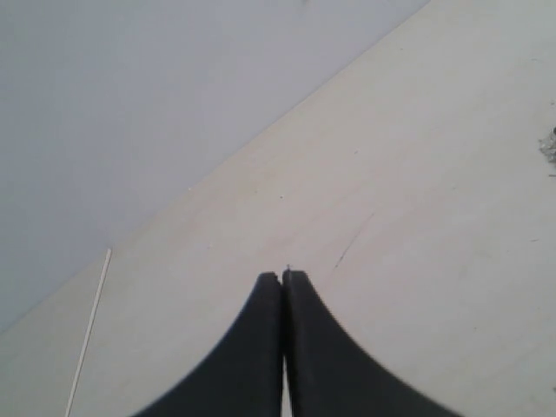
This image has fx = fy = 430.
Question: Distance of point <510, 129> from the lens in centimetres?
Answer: 36.5

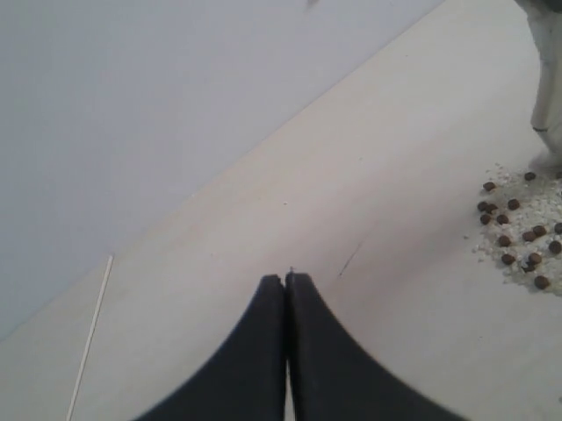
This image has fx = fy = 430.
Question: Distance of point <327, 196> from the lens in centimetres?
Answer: 47.2

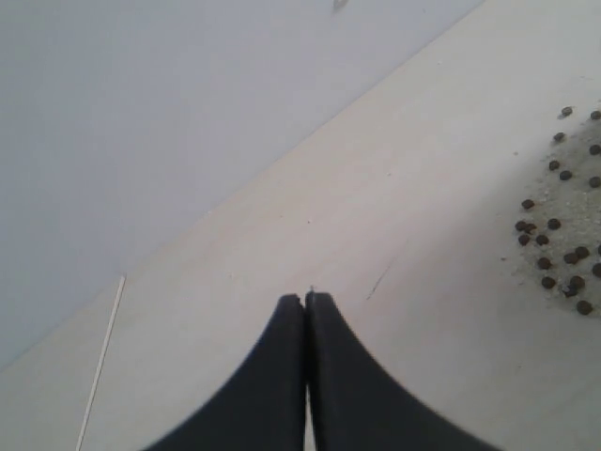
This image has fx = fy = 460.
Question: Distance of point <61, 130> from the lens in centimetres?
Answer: 60.4

